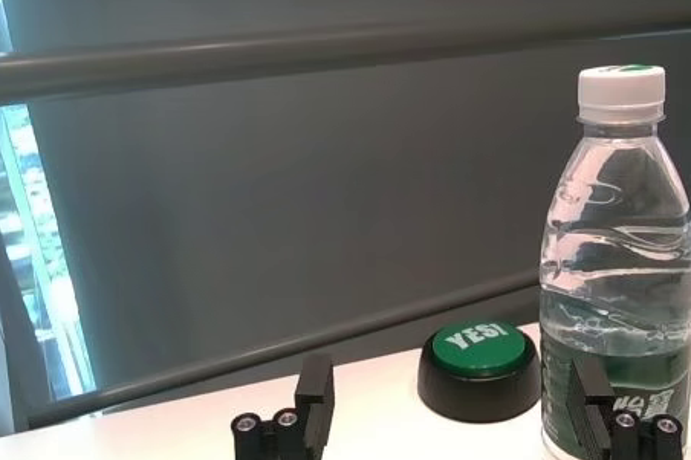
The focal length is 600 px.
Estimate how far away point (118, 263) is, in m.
0.847
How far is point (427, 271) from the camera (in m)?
1.044
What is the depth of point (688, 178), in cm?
124.6
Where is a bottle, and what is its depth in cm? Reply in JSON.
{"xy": [619, 263], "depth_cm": 21.9}
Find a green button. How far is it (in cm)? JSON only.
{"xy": [471, 349], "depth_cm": 39.9}
